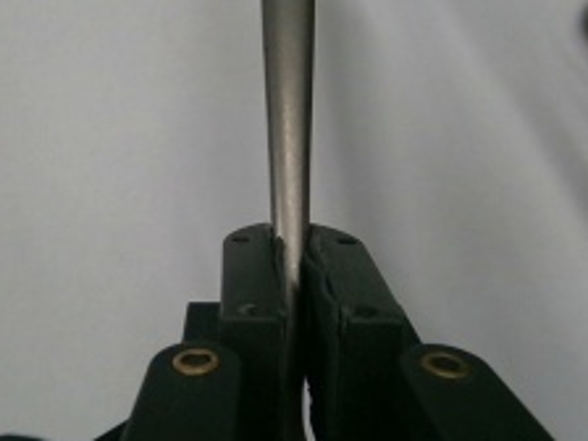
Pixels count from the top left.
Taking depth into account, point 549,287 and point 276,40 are 10.9 cm apart.
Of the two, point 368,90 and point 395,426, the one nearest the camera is point 395,426.
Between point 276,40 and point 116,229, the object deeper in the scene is point 116,229.
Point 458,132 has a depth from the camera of 16.4 cm.
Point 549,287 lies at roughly 15.6 cm from the camera.
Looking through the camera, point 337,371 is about 7.5 cm away.
